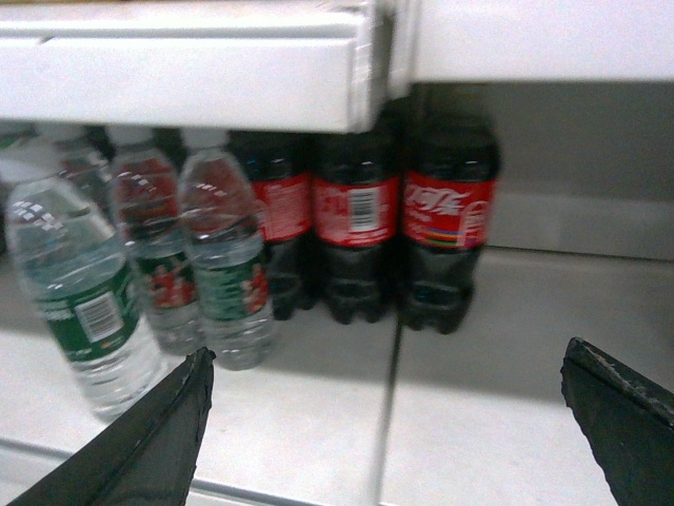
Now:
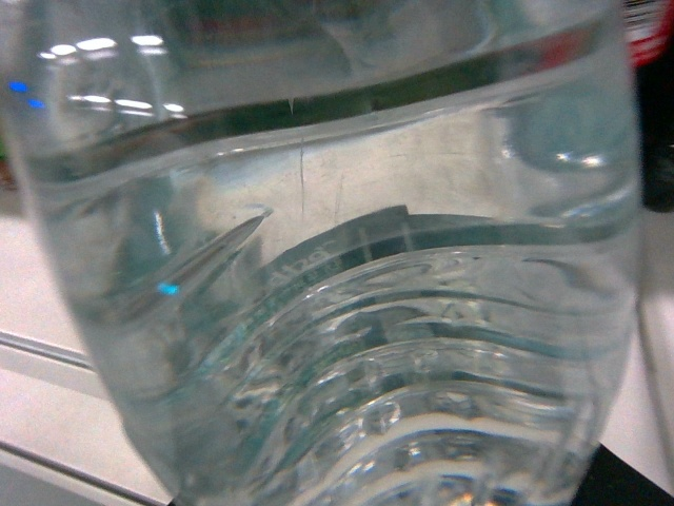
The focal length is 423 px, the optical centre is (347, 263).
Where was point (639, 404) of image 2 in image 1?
[380, 450]
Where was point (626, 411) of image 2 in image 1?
[370, 455]
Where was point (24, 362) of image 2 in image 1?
out of view
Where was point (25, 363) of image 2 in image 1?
out of view
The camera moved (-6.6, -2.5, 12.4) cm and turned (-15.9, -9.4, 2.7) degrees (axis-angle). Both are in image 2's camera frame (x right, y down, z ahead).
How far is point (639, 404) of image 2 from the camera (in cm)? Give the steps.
Same point in image 1: (380, 450)
Lens distortion: small
Corrected for the turn = (380, 450) rotated by (15.9, 9.4, -2.7) degrees = (452, 322)
Shift in x = 452 - 639 = -187 px
Pixels from centre = 452 - 347 = 105 px
Depth = (focal length * move right - pixels from centre * move ahead) / shift = (423 * (-6.6) - 105 * 12.4) / (-187) = (-2791.8 - 1302) / (-187) = -4093.8 / (-187) = 21.9 cm
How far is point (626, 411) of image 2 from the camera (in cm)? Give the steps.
Same point in image 1: (370, 455)
Lens distortion: small
Corrected for the turn = (370, 455) rotated by (15.9, 9.4, -2.7) degrees = (442, 326)
Shift in x = 442 - 626 = -184 px
Pixels from centre = 442 - 347 = 95 px
Depth = (focal length * move right - pixels from centre * move ahead) / shift = (423 * (-6.6) - 95 * 12.4) / (-184) = (-2791.8 - 1178) / (-184) = -3969.8 / (-184) = 21.6 cm
